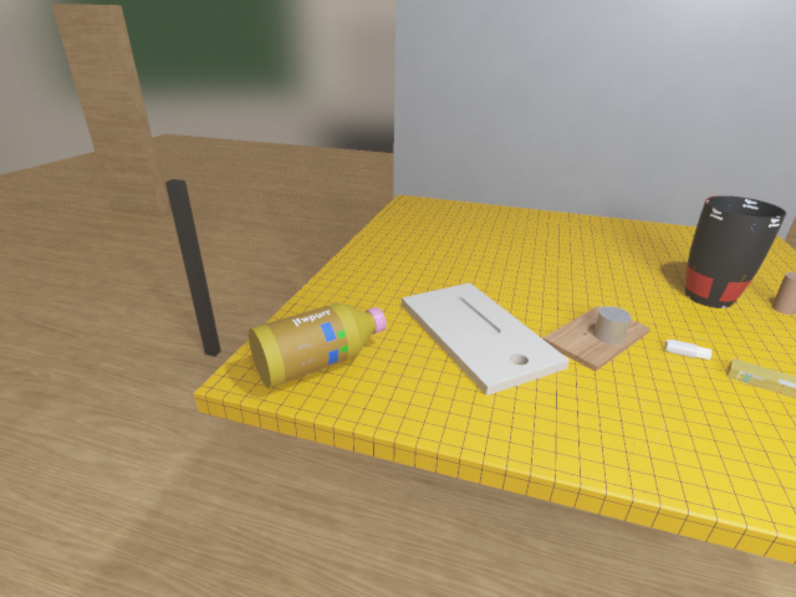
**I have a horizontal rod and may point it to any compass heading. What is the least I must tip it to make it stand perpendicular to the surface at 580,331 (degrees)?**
about 90 degrees

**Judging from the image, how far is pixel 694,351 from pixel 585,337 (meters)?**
about 0.12 m

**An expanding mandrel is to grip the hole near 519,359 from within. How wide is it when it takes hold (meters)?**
about 0.02 m

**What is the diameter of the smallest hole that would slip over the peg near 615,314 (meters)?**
about 0.04 m

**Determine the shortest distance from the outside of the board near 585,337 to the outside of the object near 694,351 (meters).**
about 0.03 m

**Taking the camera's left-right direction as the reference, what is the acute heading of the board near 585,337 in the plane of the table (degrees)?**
about 39 degrees

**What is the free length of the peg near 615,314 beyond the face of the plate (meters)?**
about 0.03 m

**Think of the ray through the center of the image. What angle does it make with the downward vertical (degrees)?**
about 60 degrees

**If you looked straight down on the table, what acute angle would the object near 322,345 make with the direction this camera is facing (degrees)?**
about 56 degrees

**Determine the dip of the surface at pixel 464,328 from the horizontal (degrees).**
about 0 degrees

